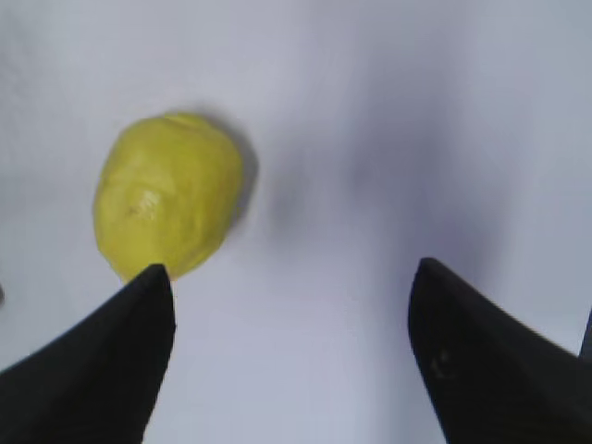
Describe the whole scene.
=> A single rounded, yellow object that looks like a lemon or similar fruit lies on a pale, lavender-tinted surface, left of centre. Two dark gripper fingers reach in from the bottom of the view, and the left one is close to the object. The image is blurry, with a soft shadow across the surface on the right.
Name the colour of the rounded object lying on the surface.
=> Yellow, slightly greenish
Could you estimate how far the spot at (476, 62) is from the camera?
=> Approx. 23.1 centimeters.
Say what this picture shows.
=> A blurry view of a yellow, lemon-like object on a pale surface, with two black gripper fingers at the bottom.
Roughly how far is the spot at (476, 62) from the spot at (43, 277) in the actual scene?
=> Approx. 25.3 centimeters.
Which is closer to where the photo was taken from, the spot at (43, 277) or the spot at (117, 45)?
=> The spot at (117, 45).
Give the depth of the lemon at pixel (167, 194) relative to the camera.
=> Approx. 17.7 centimeters.
